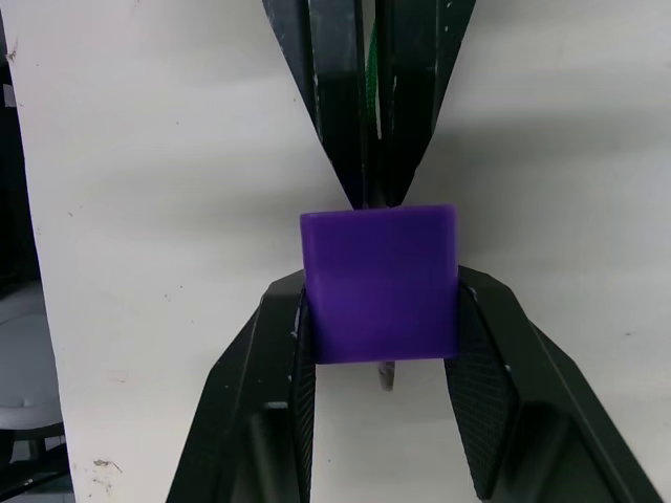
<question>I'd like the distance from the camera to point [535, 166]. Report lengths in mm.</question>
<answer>That's 97 mm.</answer>
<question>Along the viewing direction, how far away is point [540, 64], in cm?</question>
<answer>I'd estimate 9.6 cm.</answer>
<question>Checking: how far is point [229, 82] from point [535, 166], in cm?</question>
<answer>About 7.7 cm apart.</answer>
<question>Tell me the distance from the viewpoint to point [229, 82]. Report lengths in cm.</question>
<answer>10.1 cm, roughly.</answer>
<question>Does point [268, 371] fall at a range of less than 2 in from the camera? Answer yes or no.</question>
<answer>no</answer>
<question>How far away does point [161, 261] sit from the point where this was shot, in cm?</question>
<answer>The camera is 10.5 cm from point [161, 261].</answer>
